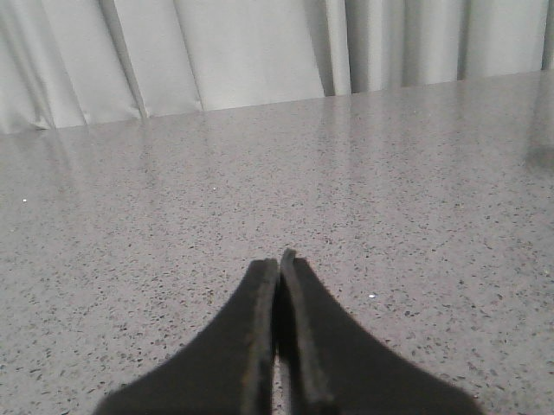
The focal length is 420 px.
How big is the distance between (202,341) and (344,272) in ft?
0.616

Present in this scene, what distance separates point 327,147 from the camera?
461mm

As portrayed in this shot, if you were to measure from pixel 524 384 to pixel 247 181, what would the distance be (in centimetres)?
27.2

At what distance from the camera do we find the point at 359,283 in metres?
0.244

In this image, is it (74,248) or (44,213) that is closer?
(74,248)

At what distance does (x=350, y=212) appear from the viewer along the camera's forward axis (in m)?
0.322

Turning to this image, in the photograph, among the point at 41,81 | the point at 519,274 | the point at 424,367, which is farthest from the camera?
the point at 41,81

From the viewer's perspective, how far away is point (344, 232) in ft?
0.974

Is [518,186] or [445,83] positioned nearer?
[518,186]

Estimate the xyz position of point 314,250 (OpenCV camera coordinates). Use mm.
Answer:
(24, 41, 280)

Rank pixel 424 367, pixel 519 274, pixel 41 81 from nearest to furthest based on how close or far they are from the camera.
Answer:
pixel 424 367 < pixel 519 274 < pixel 41 81

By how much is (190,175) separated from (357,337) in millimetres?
370

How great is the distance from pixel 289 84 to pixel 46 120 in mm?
378

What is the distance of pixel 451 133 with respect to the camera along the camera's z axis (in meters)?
0.459

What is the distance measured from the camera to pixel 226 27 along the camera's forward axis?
1.999 feet

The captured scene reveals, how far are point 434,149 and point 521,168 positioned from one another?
8.2 centimetres

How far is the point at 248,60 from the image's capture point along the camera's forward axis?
0.631 metres

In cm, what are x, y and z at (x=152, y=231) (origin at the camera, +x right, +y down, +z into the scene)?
(-9.7, 3.3, 32.9)

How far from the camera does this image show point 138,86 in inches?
25.54

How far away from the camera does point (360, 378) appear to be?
0.063 m

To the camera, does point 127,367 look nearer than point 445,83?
Yes

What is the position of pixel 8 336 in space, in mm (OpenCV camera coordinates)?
(-148, 82, 235)

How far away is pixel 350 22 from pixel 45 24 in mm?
436
